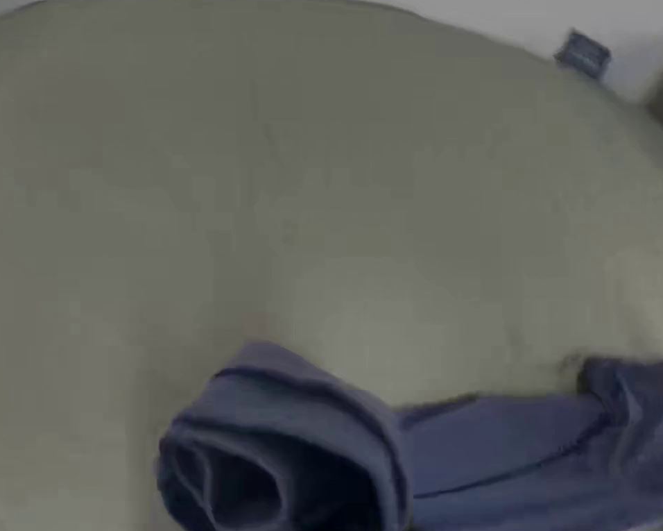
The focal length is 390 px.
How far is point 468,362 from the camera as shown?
0.319 metres

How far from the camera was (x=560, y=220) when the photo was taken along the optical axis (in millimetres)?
471

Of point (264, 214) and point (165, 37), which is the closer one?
point (264, 214)

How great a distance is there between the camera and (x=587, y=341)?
359 millimetres

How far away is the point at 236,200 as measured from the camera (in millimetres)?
383

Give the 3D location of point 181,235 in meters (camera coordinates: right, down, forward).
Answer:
(-0.138, -0.031, 0.349)

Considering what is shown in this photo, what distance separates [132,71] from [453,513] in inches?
27.17

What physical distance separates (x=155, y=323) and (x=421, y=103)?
0.491 metres

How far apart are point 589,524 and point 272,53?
2.463ft

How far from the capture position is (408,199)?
42.6cm

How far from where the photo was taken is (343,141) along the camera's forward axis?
0.468 metres

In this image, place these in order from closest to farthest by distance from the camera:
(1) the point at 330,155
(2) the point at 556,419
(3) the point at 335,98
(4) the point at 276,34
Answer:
(2) the point at 556,419 < (1) the point at 330,155 < (3) the point at 335,98 < (4) the point at 276,34

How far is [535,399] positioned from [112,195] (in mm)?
452

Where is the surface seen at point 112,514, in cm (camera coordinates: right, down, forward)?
(-15.8, 16.0, 20.7)

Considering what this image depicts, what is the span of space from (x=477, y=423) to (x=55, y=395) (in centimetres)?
33.4

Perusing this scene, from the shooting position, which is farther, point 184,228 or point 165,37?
point 165,37

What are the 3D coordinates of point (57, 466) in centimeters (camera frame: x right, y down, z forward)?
(-20.6, 13.3, 21.8)

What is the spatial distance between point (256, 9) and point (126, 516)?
0.929 metres

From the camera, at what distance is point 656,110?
961 mm

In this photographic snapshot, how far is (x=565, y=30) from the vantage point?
94.5cm

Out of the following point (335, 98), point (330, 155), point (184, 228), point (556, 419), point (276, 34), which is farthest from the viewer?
point (276, 34)

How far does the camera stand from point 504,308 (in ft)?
1.187
